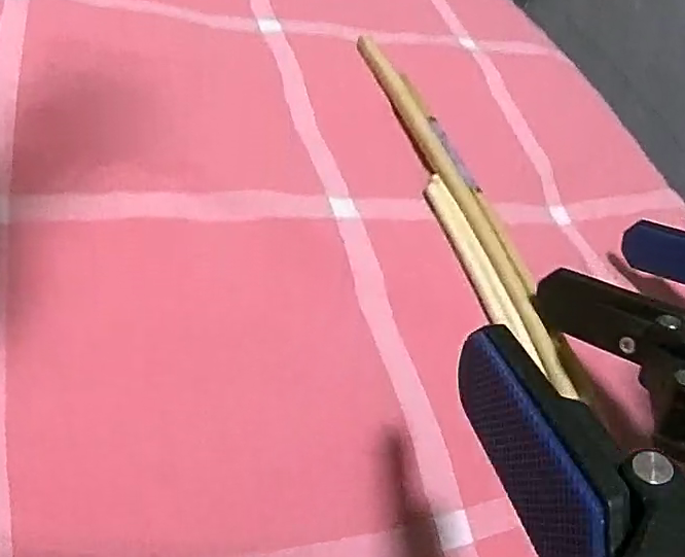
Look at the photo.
Question: Depth reading at the spot at (102, 530) in centimeters?
Answer: 12.2 cm

Question: Compute the depth of the spot at (42, 141) in camera coordinates. Answer in centimeters.
Answer: 17.2 cm

Question: From where this photo was taken, how far away is the spot at (170, 483) in centimeters?
Answer: 13.4 cm

Question: Looking at this photo, what's the depth of the spot at (113, 387) in centimeters?
Answer: 14.2 cm

Question: Can you tell how far the spot at (49, 176) is from the camera in centimeters?
Answer: 16.7 cm

Question: What depth does the camera see the spot at (338, 291) at in centimeters?
Answer: 18.4 cm

Question: I'd like the distance from the camera to the spot at (422, 21). Answer in centimeters.
Answer: 30.1 cm

